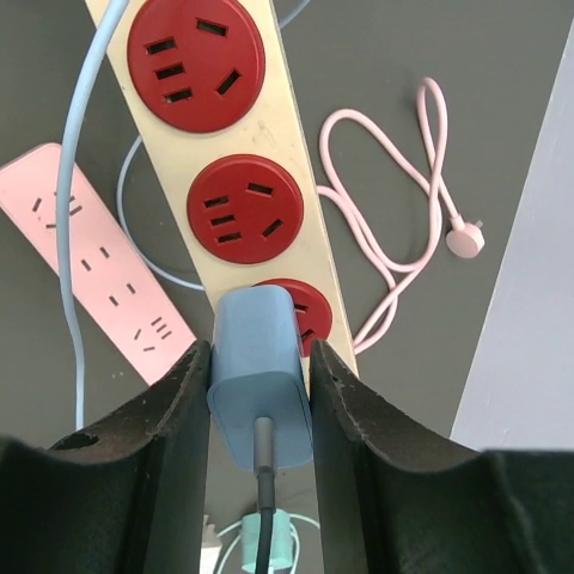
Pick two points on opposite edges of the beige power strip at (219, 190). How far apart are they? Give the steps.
Real span ≈ 4.6 cm
Edge pixels: (169, 203), (310, 169)
Span in the image = sqrt((310 - 169)^2 + (203 - 169)^2) = 145 px
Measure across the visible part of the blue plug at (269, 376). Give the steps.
Real span ≈ 2.4 cm
Edge pixels: (211, 385), (301, 372)
Span in the image = sqrt((301 - 211)^2 + (385 - 372)^2) = 91 px
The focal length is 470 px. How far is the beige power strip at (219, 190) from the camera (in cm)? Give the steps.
Distance = focal length * real span / span in the image = 470 * 4.6 / 145 = 14.9 cm
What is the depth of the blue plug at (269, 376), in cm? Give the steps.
Distance = focal length * real span / span in the image = 470 * 2.4 / 91 = 12.4 cm
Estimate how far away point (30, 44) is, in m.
0.250
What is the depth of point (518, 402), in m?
0.561
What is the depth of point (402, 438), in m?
0.078
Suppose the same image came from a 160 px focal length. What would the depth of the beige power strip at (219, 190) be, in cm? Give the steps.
Distance = focal length * real span / span in the image = 160 * 4.6 / 145 = 5.1 cm
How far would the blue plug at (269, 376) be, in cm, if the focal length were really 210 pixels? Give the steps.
Distance = focal length * real span / span in the image = 210 * 2.4 / 91 = 5.5 cm
